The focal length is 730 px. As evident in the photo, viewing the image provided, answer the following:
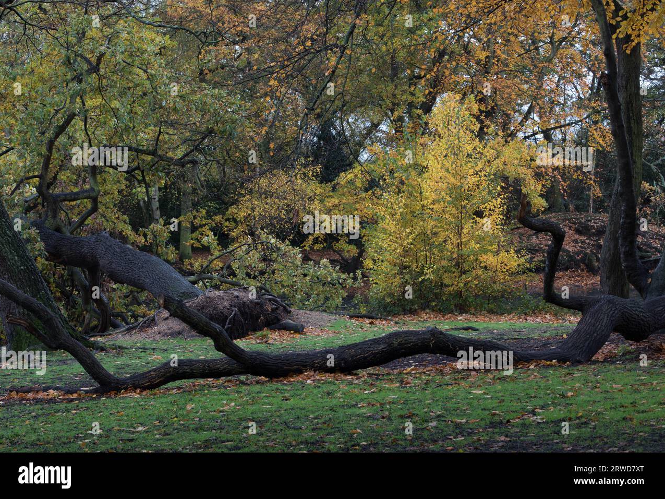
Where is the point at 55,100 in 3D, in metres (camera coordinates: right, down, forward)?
(-5.84, -3.14, 15.35)

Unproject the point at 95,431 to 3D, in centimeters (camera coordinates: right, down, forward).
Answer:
(-226, 173, 693)

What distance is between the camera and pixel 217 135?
1801 cm

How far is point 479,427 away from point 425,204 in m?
17.4

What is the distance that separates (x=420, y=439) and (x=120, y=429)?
115 inches

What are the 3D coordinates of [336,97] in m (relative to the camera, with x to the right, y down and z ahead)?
(0.04, -1.85, 8.88)

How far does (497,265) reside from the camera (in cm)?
2399

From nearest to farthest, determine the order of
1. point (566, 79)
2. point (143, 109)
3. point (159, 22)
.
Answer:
1. point (159, 22)
2. point (143, 109)
3. point (566, 79)

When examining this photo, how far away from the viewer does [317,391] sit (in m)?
8.98

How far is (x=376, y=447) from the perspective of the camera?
6.02m

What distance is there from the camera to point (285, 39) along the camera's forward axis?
31.8 feet

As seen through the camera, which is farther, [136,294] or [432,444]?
[136,294]

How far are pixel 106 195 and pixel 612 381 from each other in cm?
1605

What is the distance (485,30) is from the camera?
787 inches

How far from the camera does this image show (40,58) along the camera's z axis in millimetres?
15926

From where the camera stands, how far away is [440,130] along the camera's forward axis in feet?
78.5

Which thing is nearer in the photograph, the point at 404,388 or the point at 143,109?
the point at 404,388

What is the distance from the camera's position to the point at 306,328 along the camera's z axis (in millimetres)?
18202

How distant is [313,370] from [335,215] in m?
22.8

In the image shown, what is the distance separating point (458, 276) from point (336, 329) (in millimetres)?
6824

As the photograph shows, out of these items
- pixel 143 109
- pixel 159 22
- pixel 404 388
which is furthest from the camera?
pixel 143 109

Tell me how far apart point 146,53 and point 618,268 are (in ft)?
36.5
